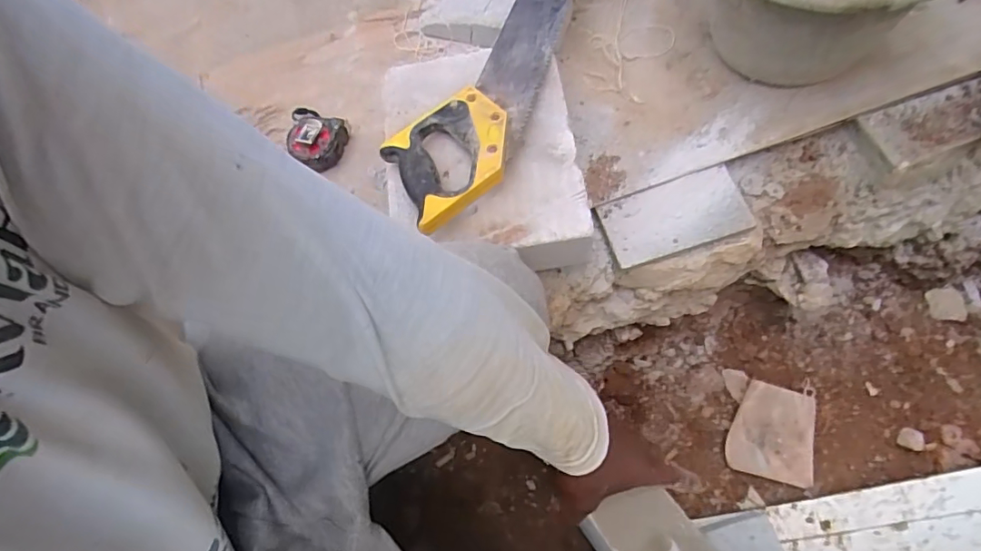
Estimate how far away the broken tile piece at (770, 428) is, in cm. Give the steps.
Edges: (770, 384), (770, 480)
Real size ~ 12.6 cm
Size in pixels = 480 - 384 = 96 px
Focal length ~ 520 px
Depth = focal length * real size / size in pixels = 520 * 12.6 / 96 = 68.2 cm
